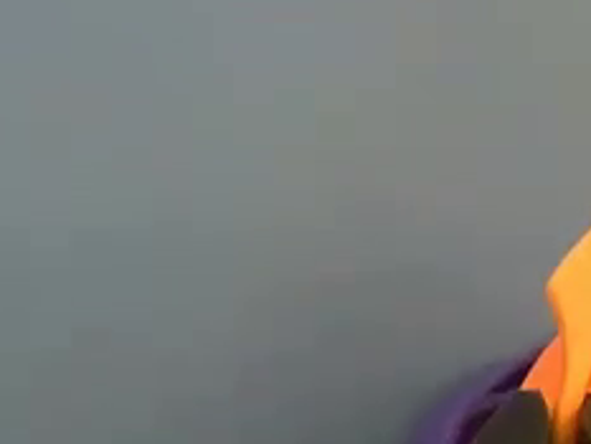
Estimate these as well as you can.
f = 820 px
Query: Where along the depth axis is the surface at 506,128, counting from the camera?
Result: 258 millimeters
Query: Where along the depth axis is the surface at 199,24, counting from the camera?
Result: 250 millimeters
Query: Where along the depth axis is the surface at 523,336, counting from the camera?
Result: 246 millimeters
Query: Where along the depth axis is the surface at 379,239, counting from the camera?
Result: 245 millimeters
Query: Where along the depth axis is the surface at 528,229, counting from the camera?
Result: 252 millimeters
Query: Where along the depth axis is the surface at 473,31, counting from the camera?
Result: 262 millimeters
